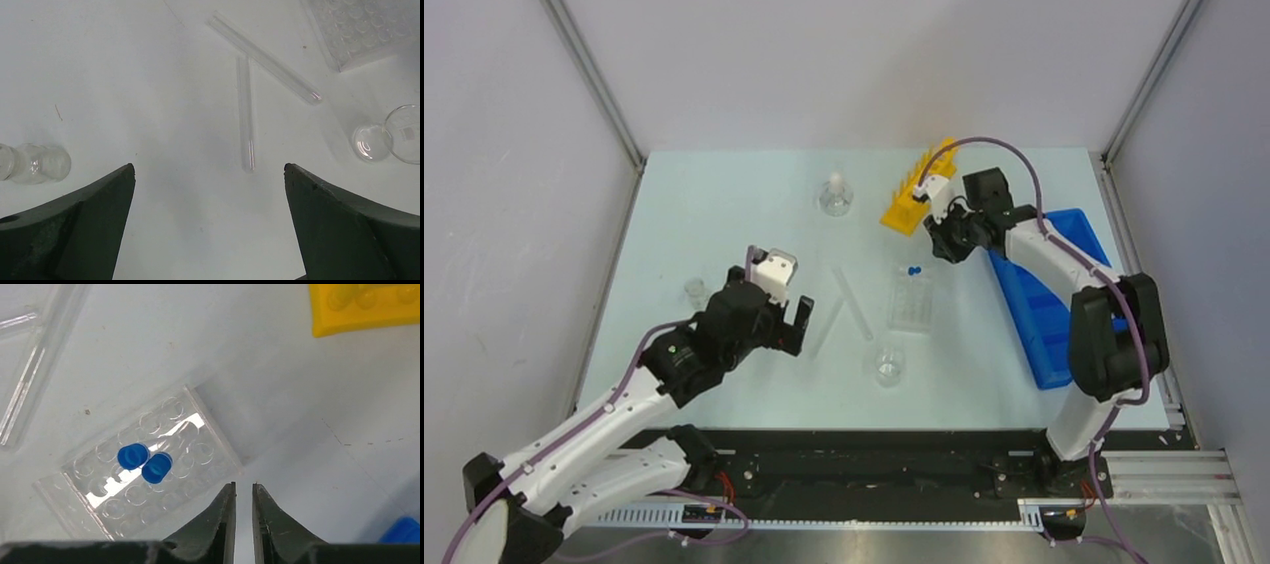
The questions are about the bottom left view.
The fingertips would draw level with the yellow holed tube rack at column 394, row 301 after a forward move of 14.8 cm.
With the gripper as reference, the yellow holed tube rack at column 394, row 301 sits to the right.
